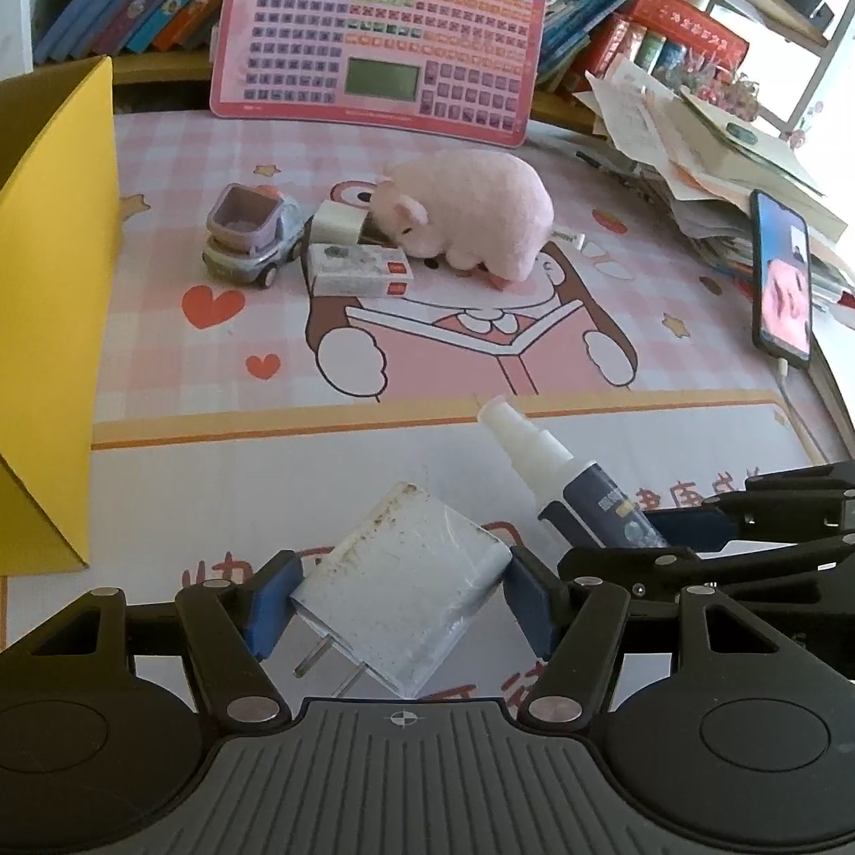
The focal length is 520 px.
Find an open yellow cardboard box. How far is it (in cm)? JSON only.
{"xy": [18, 345], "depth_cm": 11.4}
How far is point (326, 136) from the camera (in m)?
0.40
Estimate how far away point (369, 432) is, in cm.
22.9
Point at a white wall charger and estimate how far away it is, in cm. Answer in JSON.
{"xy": [405, 580], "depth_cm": 13.1}
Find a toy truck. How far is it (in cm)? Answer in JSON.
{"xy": [250, 234], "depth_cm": 23.6}
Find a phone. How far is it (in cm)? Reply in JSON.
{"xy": [781, 276], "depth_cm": 35.4}
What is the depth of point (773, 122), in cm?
49.5
